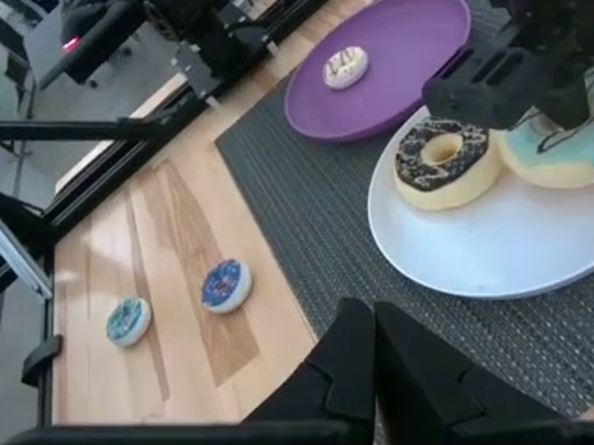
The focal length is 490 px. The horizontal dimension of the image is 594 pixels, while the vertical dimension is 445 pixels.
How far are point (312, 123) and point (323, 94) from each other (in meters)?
0.043

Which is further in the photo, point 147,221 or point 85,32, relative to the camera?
point 85,32

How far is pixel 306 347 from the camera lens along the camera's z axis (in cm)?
35.8

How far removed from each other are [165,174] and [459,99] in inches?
18.62

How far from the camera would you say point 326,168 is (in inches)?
18.15

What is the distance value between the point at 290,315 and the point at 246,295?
5.2 cm

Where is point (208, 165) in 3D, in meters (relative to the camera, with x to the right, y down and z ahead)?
(-0.104, -0.067, 0.590)

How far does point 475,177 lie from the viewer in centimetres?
32.3

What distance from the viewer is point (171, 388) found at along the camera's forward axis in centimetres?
41.7

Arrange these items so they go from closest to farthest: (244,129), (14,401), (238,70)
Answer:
(244,129)
(238,70)
(14,401)

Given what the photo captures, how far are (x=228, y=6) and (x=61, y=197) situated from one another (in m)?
0.367

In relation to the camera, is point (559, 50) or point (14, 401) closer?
point (559, 50)

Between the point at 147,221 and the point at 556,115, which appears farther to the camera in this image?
the point at 147,221

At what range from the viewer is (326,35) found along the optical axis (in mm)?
548

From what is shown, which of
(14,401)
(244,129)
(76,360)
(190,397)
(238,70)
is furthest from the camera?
(14,401)

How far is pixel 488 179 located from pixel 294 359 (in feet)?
0.615

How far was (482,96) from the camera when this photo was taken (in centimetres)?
22.2

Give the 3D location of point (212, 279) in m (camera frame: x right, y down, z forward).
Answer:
(-0.074, 0.050, 0.438)

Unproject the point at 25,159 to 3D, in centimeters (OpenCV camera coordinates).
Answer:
(-189.8, -43.8, 353.5)

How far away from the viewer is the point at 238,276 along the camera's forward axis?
1.384 feet

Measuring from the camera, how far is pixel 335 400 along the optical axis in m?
0.062

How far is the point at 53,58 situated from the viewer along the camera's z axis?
3.420ft

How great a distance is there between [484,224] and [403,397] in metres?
0.272
